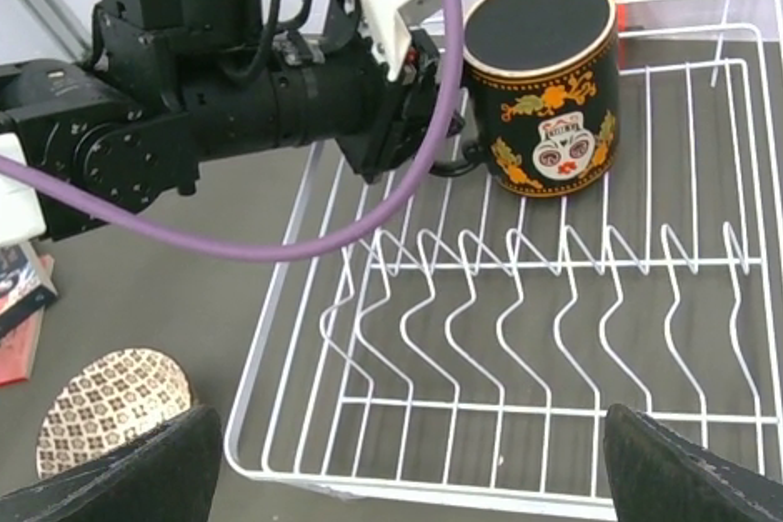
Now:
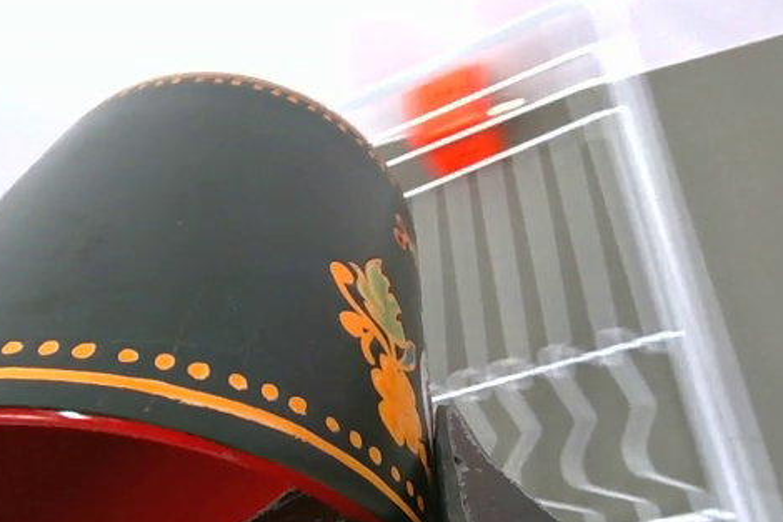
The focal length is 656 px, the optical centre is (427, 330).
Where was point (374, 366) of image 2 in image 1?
moved
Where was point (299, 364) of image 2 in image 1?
moved
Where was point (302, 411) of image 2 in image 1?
moved
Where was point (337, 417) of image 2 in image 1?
moved
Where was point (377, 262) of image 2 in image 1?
moved
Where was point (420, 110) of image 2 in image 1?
out of view
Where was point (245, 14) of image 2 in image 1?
out of view
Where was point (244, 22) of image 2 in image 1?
out of view
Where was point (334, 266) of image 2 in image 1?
moved
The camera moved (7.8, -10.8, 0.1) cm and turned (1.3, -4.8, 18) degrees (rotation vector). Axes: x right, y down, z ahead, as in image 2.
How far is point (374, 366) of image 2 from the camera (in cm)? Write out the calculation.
In image 1: it moved, so can't triangulate
Estimated depth ≈ 10.6 cm
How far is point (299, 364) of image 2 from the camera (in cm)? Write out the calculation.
In image 1: it moved, so can't triangulate
Estimated depth ≈ 9.3 cm
